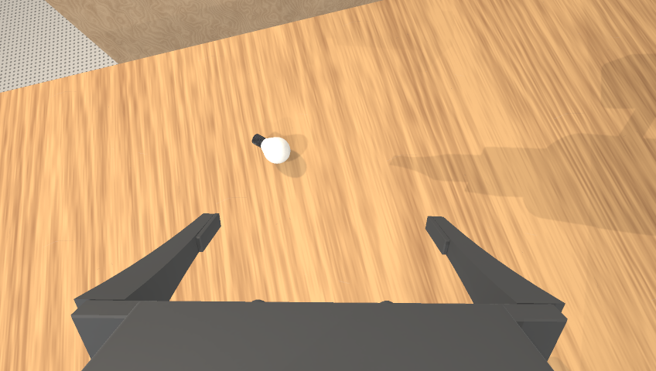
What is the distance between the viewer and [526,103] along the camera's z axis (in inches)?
11.40

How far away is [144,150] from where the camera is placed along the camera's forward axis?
299 mm

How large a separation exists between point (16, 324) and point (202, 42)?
0.70 meters

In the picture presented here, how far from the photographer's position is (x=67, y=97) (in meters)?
0.32

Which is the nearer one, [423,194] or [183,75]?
[423,194]

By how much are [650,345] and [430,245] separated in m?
0.19

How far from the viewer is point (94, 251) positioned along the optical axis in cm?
27.1

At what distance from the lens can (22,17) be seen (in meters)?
1.65

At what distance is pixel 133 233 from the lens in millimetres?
274

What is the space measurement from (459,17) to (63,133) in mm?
491

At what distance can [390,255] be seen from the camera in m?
0.26

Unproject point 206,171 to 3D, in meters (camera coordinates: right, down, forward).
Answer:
(-0.131, -0.015, 0.288)

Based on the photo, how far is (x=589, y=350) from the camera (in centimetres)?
22.7

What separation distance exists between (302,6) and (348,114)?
559 mm

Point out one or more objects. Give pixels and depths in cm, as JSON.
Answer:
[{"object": "bulb", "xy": [273, 148], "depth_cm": 26.2}]

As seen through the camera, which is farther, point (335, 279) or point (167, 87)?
point (167, 87)

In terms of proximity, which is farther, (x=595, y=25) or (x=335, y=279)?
(x=595, y=25)

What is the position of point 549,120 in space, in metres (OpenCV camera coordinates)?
(0.236, -0.070, 0.283)
